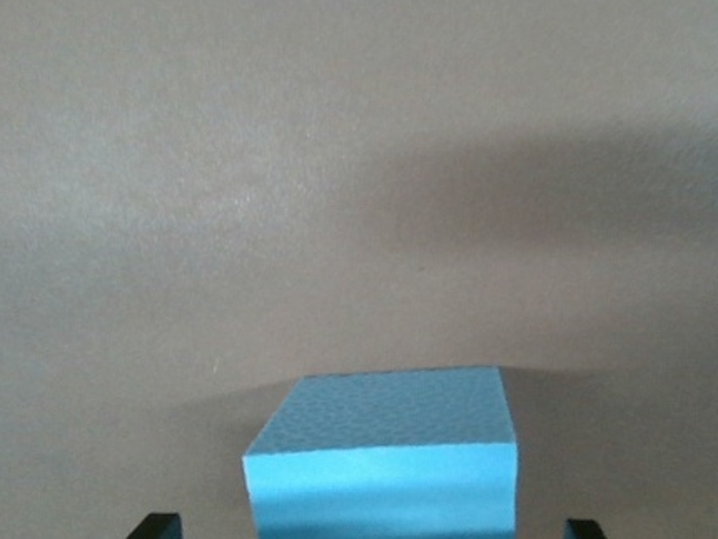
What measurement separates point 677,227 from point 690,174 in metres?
0.015

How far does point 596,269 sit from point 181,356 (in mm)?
125

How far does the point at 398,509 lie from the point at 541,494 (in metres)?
0.078

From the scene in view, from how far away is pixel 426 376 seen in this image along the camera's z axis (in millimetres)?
182

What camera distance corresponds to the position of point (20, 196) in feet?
0.649

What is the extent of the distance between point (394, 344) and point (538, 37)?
3.68 inches

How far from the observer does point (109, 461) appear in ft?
0.671

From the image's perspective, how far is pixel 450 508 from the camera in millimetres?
128

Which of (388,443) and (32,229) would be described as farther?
(32,229)

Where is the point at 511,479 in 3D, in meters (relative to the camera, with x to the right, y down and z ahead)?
(0.031, 0.042, 0.125)

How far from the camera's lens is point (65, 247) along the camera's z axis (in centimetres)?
19.8

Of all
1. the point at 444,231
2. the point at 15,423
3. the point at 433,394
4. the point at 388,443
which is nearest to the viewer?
the point at 388,443

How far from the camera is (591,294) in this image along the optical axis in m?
0.180

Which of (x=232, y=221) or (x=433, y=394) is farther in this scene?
(x=232, y=221)

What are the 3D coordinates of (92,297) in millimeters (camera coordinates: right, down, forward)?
(-79, 9, 199)

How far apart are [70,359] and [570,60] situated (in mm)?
169

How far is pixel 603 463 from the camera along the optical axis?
185mm

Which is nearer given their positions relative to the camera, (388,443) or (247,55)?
(388,443)

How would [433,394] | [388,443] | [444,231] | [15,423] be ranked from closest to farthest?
[388,443] → [433,394] → [444,231] → [15,423]

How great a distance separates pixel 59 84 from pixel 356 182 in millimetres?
88

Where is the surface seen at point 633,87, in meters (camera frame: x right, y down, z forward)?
(0.074, -0.049, 0.172)

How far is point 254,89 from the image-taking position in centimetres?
18.6

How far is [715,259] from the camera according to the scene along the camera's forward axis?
0.572 feet
